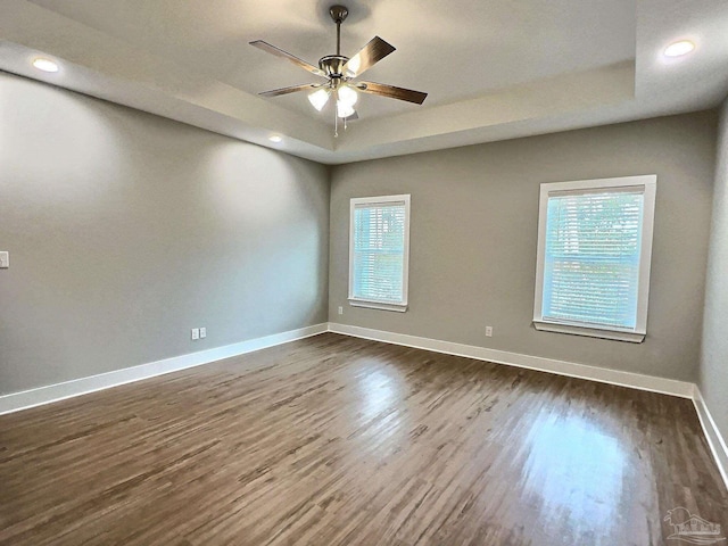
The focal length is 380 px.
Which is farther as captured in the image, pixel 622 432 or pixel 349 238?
pixel 349 238

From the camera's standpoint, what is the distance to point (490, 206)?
460 centimetres

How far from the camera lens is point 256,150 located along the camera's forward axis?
480cm

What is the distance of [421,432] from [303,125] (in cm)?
374

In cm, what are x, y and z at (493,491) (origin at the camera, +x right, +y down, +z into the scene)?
(73, 124, 213)

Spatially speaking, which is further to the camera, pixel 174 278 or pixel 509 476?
pixel 174 278

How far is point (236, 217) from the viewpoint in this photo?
15.1ft

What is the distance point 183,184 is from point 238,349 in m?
2.08

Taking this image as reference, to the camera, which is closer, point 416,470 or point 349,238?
point 416,470

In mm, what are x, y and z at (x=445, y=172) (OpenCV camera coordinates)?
(1063, -1316, 4910)

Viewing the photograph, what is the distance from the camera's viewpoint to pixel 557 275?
418 centimetres

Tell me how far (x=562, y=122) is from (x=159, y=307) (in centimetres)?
455

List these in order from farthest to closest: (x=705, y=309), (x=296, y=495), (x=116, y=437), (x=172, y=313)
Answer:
(x=172, y=313) > (x=705, y=309) > (x=116, y=437) > (x=296, y=495)

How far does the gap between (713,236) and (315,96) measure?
139 inches

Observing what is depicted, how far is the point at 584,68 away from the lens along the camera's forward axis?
3.31m

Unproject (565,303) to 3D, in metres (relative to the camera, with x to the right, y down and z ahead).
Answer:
(2.23, 0.33, 4.14)

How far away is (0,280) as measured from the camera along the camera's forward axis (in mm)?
2938

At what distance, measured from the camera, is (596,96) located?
132 inches

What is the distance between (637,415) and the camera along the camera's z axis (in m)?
3.15

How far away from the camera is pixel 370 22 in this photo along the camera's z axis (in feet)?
8.68

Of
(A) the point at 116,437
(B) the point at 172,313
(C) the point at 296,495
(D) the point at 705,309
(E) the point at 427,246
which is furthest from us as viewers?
(E) the point at 427,246

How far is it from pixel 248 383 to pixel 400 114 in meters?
3.48

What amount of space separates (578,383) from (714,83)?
282cm
